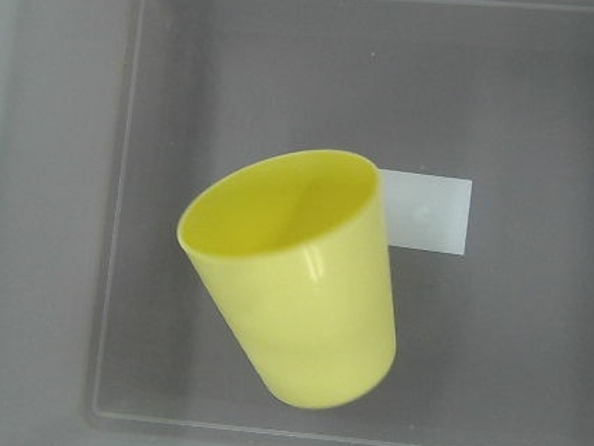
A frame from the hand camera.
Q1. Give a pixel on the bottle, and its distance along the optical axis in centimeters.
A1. Not in the image.

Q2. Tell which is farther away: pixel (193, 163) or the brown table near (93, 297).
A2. Not in view.

